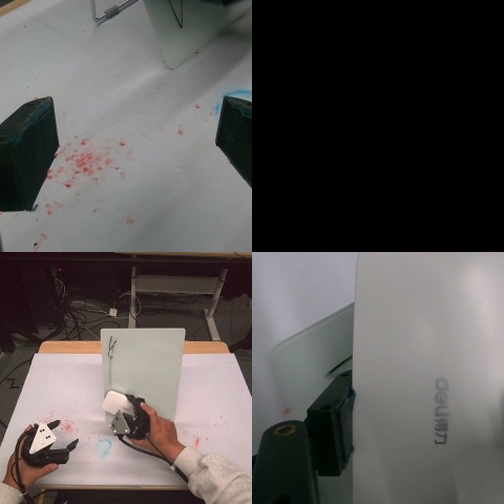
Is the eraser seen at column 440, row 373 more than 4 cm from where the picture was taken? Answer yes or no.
yes
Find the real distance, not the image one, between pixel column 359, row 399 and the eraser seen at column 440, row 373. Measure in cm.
3.0 cm
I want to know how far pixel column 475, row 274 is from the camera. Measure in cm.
7.5 cm
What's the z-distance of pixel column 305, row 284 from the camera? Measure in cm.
17.5 cm
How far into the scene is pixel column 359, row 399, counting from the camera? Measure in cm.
8.3 cm
